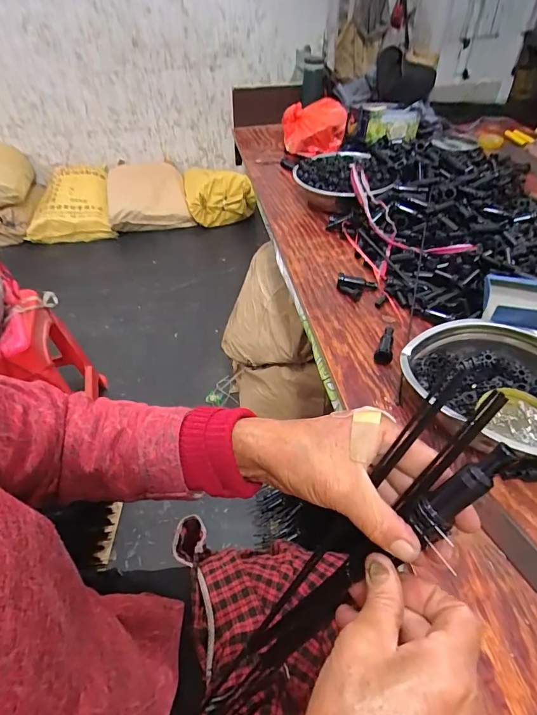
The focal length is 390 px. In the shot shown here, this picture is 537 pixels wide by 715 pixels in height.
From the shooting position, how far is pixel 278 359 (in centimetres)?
103.5

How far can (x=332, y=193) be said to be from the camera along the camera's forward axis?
33.34 inches

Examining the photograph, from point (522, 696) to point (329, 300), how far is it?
0.514 m

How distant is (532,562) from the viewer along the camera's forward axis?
0.356 metres

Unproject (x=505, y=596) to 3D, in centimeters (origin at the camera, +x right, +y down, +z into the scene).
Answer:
(20.8, 21.0, 34.6)

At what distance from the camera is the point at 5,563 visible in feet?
0.630

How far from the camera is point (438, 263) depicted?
67.8 cm

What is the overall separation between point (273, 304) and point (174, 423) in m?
0.778

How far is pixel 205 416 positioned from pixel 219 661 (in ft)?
1.055

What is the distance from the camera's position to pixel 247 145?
1.344m

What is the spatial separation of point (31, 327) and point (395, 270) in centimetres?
98.9

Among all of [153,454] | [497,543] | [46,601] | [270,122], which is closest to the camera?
[46,601]

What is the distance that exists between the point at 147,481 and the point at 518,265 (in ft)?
2.064

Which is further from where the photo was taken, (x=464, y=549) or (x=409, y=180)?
(x=409, y=180)

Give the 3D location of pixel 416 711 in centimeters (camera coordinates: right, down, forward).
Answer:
(6.7, 16.2, 18.0)

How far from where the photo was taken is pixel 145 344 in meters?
1.965

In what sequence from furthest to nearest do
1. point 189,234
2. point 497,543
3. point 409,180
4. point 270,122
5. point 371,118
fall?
point 189,234
point 270,122
point 371,118
point 409,180
point 497,543

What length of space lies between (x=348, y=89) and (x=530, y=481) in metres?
1.552

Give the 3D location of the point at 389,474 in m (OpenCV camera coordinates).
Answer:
(0.083, 0.081, 0.271)

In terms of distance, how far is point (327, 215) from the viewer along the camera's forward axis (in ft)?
2.871

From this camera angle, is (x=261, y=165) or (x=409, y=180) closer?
(x=409, y=180)

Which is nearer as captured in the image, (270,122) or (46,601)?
(46,601)

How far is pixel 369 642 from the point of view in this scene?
209 mm
